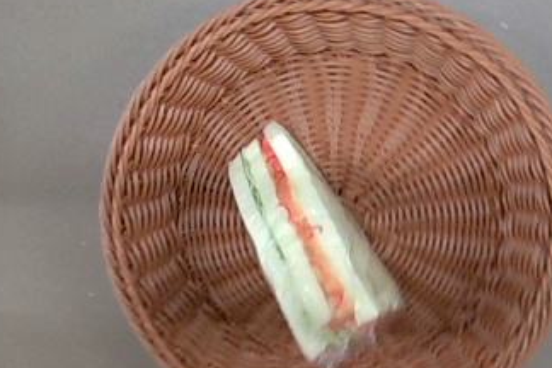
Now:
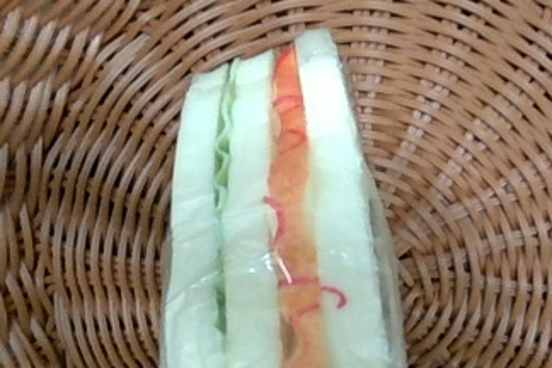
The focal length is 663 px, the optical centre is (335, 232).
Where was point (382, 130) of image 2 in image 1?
[321, 147]
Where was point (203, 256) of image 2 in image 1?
[265, 236]
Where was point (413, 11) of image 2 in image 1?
[310, 88]
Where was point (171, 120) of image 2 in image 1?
[226, 184]
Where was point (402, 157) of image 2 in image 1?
[336, 155]
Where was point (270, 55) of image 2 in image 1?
[256, 140]
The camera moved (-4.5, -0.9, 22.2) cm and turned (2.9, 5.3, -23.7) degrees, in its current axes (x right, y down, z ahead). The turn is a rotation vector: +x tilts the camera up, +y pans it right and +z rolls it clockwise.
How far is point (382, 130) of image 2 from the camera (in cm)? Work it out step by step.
In image 1: (321, 147)
Lens distortion: small
Corrected for the turn = (321, 147) rotated by (-2.9, -5.3, 23.7) degrees = (290, 169)
Shift in x = 290 - 382 = -92 px
Pixels from centre = 290 - 335 = -45 px
Depth = (focal length * move right - pixels from centre * move ahead) / shift = (663 * (-4.5) - (-45) * 22.2) / (-92) = (-2983.5 - (-999)) / (-92) = -1984.5 / (-92) = 21.6 cm
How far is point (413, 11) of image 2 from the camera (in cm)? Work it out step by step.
In image 1: (310, 88)
Lens distortion: small
Corrected for the turn = (310, 88) rotated by (-2.9, -5.3, 23.7) degrees = (304, 111)
Shift in x = 304 - 413 = -109 px
Pixels from centre = 304 - 335 = -31 px
Depth = (focal length * move right - pixels from centre * move ahead) / shift = (663 * (-4.5) - (-31) * 22.2) / (-109) = (-2983.5 - (-688.2)) / (-109) = -2295.3 / (-109) = 21.1 cm
